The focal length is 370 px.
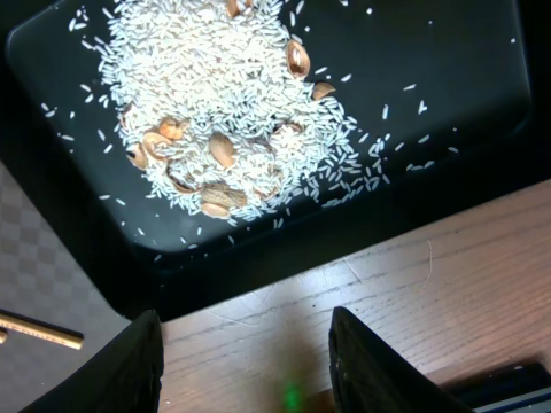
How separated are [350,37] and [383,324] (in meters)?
0.196

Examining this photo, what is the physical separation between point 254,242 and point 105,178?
0.101 meters

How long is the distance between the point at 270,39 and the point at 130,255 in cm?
15.7

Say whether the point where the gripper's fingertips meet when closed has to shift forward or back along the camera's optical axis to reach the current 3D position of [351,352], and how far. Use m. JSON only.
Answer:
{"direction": "back", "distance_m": 0.021}

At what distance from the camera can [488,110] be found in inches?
8.54

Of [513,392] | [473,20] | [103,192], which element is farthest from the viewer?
[513,392]

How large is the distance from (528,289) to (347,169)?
0.534 feet

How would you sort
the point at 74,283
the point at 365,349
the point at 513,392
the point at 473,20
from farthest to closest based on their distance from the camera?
1. the point at 513,392
2. the point at 74,283
3. the point at 473,20
4. the point at 365,349

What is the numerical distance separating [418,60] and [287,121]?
75mm

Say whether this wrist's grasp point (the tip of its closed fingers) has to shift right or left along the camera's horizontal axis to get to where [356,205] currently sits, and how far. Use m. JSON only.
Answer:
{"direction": "right", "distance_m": 0.058}

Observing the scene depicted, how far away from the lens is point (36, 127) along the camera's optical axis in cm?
19.8

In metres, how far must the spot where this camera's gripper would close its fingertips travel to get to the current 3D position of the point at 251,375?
0.223

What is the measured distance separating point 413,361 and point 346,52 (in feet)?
0.767

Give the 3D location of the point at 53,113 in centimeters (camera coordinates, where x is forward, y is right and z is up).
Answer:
(20.0, -12.7, 5.4)

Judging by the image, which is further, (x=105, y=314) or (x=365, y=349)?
(x=105, y=314)

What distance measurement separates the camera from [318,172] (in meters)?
0.225

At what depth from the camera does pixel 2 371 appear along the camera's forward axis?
277 mm

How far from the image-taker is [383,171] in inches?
8.95

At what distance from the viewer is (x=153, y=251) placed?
0.241 metres

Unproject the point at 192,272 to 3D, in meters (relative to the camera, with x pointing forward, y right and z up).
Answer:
(0.243, -0.055, -0.044)

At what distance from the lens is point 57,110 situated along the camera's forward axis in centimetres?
20.0

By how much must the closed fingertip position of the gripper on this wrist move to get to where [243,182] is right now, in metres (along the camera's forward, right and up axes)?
(0.125, -0.009, 0.048)

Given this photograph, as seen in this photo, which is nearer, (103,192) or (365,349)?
(365,349)

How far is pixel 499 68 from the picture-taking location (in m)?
0.208

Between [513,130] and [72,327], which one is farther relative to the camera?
[72,327]

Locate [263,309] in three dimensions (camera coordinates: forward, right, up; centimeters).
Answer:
(26.8, -0.9, -7.4)

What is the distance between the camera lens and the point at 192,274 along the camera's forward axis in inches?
9.51
